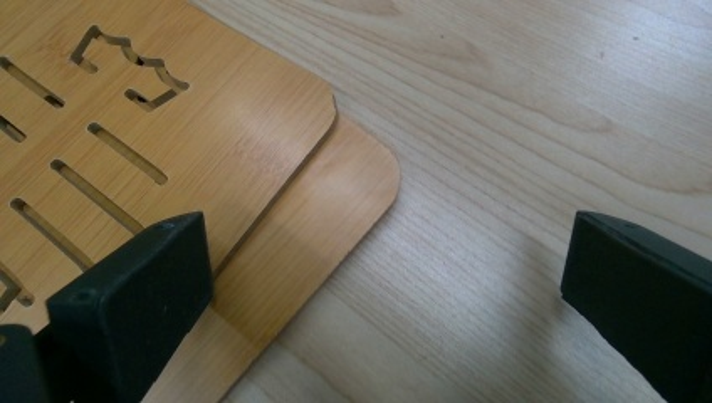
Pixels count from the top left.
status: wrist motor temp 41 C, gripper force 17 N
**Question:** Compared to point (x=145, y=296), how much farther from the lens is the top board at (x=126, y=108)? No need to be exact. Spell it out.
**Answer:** five centimetres

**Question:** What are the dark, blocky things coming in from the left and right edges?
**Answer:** The gripper's jaws

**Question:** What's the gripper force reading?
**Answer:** The gripper force is 17 N.

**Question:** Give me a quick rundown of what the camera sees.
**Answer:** Two bamboo-coloured boards with rounded corners overlap on the left, on a pale wood-grain surface. The upper one has slots and a decorative outline cut through it. Dark parts stick into view from the lower left and right edges, and the rest of the surface is clear.

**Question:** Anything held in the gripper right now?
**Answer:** No, nothing held

